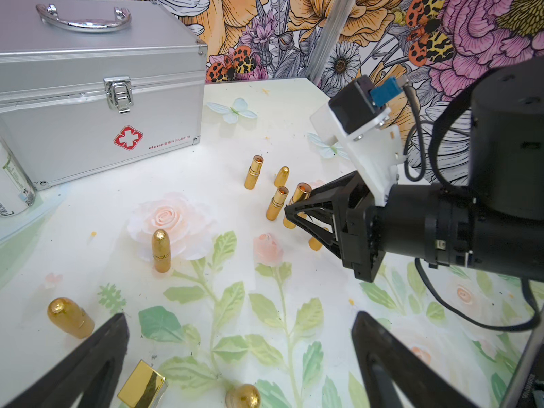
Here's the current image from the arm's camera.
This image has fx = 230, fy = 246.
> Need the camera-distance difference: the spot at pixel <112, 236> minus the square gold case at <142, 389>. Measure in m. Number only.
0.122
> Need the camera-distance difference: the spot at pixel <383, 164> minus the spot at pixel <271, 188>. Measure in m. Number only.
-0.212
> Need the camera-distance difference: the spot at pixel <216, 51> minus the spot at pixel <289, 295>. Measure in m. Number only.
0.250
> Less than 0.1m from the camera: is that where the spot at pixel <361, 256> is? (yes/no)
no
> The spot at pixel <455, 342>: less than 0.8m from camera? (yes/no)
yes
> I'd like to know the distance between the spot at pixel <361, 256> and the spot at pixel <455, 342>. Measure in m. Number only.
0.266
